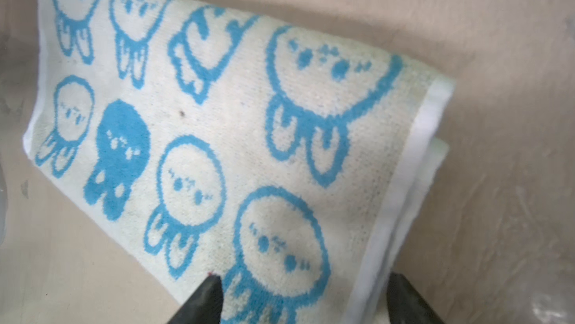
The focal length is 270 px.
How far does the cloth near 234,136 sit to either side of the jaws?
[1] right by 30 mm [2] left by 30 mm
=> 2
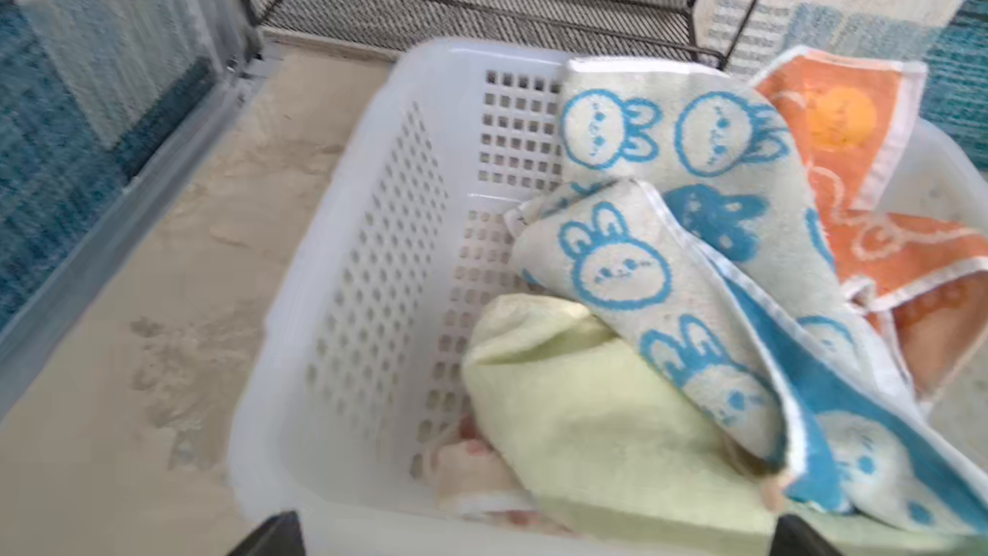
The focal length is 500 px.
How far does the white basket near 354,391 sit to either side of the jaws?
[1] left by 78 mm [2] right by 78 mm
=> 1
